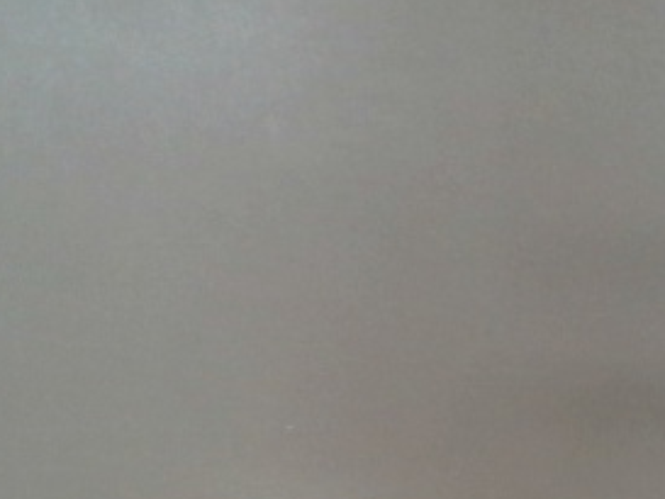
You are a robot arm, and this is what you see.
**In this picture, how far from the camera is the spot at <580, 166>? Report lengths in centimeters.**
The depth is 60.3 centimeters.

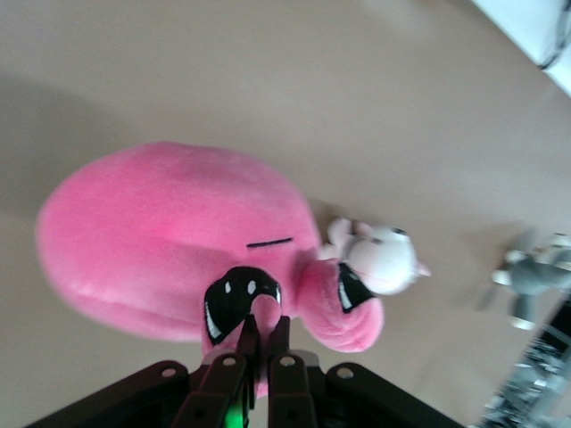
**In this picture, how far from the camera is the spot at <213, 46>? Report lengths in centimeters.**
The depth is 45.3 centimeters.

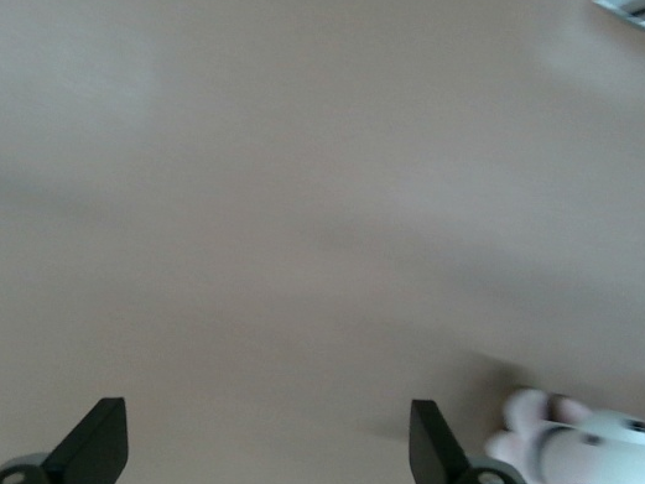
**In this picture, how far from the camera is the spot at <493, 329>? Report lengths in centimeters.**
The depth is 54.4 centimeters.

